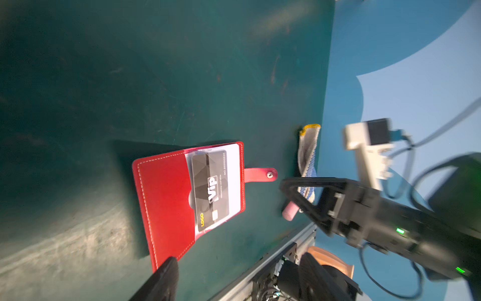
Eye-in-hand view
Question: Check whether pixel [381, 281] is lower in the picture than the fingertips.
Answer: Yes.

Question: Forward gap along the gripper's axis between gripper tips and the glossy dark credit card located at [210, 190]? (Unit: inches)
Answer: That'd be 4.1 in.

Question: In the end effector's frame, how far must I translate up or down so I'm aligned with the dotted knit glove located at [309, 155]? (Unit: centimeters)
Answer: The TCP, moving up or down in the tool frame to center on the dotted knit glove located at [309, 155], needs to go 7.9 cm down.

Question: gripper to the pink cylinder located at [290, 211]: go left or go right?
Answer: Pretty sure it's right.

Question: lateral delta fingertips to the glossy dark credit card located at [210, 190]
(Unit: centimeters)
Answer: Roughly 3.3 cm to the left for the glossy dark credit card located at [210, 190].

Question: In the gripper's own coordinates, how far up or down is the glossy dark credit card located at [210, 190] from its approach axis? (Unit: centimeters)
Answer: The gripper's vertical error to the glossy dark credit card located at [210, 190], expressed in its own frame, is 3.5 cm down.

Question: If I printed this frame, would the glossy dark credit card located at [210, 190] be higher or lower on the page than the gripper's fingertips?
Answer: The glossy dark credit card located at [210, 190] is higher in the frame.

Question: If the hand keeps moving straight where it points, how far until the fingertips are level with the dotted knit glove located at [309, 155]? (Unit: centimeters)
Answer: Around 28.1 cm forward.

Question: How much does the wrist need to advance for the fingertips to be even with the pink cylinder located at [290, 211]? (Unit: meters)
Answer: Close to 0.227 m.

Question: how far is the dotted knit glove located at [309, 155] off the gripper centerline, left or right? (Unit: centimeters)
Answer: Approximately 16.2 cm to the right.

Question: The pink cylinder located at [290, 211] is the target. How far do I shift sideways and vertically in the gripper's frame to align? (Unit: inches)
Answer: In the gripper frame, pointing the fingers straight at the pink cylinder located at [290, 211] calls for a shift of 4.7 in to the right and 7.2 in down.

